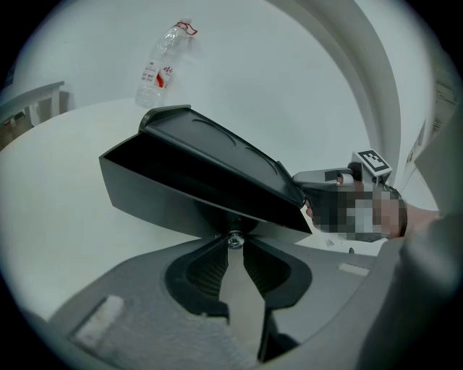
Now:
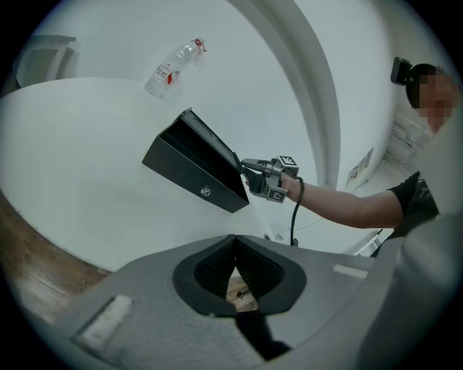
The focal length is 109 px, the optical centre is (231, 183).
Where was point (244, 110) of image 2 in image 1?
[274, 94]
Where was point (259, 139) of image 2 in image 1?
[303, 130]
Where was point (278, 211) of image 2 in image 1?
hidden
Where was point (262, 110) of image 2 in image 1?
[299, 90]
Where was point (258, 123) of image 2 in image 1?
[298, 108]
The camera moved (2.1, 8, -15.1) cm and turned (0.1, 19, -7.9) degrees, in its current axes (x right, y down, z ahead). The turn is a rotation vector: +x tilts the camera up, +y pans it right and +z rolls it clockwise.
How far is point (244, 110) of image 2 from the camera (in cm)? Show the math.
Same point in image 1: (274, 94)
Lens distortion: too large to triangulate
Depth by eye ≈ 48.8 cm
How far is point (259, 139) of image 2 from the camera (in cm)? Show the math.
Same point in image 1: (303, 130)
Lens distortion: too large to triangulate
Depth by eye ≈ 59.6 cm
